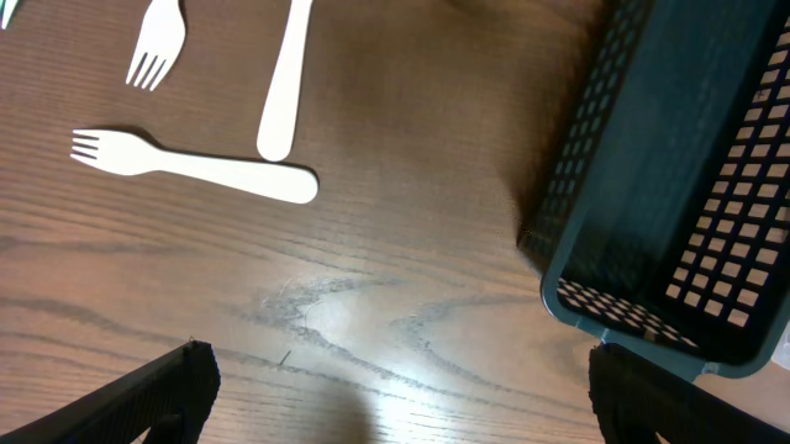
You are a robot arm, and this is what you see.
Select the object closer to the gripper's fingertips: the white handle at (280, 183) or the white plastic fork at (111, 149). The white handle.
Which direction in the image, down or up, should the dark basket at (654, 242) be moved toward the white plastic fork at (111, 149)? Up.
Which way should the gripper move sideways to get away from the dark basket at (654, 242), left or right? Left.
